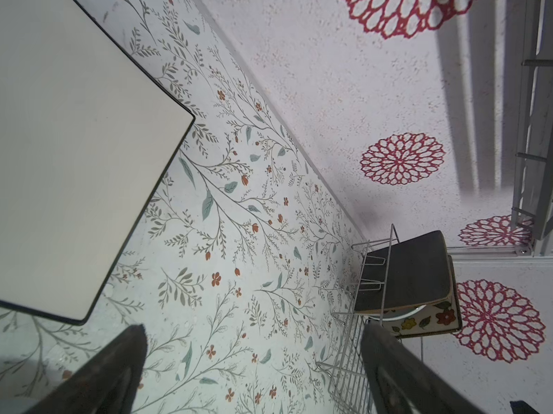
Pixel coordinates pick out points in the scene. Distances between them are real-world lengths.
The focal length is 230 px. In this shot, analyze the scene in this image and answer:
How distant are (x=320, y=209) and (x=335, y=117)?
0.657 feet

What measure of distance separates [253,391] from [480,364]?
0.721m

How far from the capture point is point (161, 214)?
0.250 meters

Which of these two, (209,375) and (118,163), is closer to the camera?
(118,163)

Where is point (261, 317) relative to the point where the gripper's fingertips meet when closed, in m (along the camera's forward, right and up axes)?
(0.263, -0.015, -0.108)

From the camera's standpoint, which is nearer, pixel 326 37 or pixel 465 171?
pixel 326 37

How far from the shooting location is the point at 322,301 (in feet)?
1.706

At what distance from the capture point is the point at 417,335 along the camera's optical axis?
53.3cm

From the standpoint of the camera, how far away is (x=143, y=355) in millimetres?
89

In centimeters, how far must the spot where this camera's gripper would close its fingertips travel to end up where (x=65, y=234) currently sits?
19.0

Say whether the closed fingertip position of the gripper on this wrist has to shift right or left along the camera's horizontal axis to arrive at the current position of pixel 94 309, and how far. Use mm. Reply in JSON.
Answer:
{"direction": "left", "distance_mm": 149}

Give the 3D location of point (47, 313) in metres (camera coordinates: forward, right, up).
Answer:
(0.163, -0.177, -0.078)

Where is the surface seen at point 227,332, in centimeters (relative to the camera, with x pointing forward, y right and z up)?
(30.0, -6.6, -15.4)

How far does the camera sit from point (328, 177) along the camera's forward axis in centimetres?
67.0

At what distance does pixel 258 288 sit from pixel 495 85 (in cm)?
49.7

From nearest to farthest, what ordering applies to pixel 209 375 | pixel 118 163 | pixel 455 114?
1. pixel 118 163
2. pixel 209 375
3. pixel 455 114

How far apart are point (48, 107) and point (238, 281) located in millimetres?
272

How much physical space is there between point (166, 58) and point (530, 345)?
1027 millimetres

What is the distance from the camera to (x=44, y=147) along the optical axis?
6.89 inches

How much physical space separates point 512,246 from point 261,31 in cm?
90.4

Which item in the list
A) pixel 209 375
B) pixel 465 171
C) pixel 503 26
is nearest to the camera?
pixel 209 375

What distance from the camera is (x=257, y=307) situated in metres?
0.352

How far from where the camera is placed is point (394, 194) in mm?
689

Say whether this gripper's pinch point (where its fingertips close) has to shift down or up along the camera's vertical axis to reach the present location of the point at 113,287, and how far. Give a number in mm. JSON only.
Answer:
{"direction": "down", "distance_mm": 20}

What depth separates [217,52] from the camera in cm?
36.0

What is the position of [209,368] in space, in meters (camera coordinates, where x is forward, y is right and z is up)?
(0.272, -0.082, -0.182)

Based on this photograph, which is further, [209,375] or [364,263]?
[364,263]
